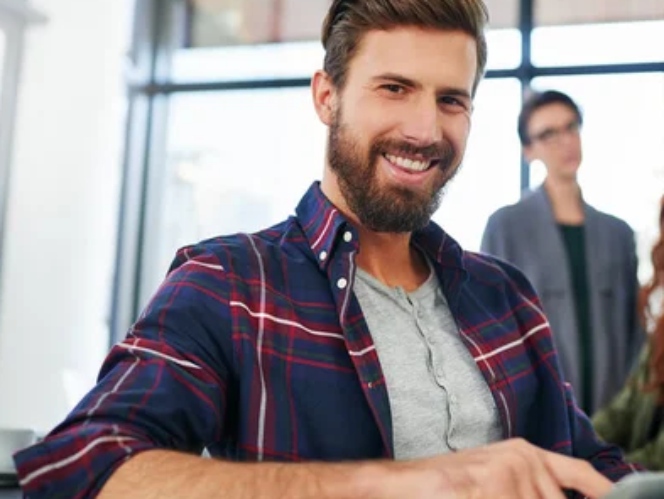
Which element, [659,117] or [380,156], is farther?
[659,117]

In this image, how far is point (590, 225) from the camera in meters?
3.17

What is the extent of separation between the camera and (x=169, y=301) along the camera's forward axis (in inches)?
37.5

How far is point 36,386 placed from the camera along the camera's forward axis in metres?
4.37

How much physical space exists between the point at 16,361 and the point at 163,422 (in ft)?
12.6

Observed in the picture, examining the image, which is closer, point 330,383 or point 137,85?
point 330,383

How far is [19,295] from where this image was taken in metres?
4.41

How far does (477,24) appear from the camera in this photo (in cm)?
128

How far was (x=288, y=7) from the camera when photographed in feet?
15.0

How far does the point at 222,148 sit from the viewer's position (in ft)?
15.0

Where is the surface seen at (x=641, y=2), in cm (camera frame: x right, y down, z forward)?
(139, -111, 398)

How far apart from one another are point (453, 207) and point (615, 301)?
1138 mm

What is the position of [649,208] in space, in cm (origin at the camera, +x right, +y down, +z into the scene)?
(134, -17, 375)

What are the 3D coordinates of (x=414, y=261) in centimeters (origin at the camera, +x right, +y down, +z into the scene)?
(12, 2, 134)

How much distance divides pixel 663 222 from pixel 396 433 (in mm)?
1181

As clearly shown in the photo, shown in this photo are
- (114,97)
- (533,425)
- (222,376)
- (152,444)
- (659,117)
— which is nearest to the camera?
(152,444)

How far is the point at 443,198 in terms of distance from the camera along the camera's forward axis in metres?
1.32

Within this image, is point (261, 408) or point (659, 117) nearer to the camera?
point (261, 408)

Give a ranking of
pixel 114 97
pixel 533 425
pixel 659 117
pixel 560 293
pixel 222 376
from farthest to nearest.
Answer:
1. pixel 114 97
2. pixel 659 117
3. pixel 560 293
4. pixel 533 425
5. pixel 222 376

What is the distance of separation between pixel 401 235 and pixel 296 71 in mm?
3252

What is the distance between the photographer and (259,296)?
1.06 m

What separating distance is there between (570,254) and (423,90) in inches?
78.2

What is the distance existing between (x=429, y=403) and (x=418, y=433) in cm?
5
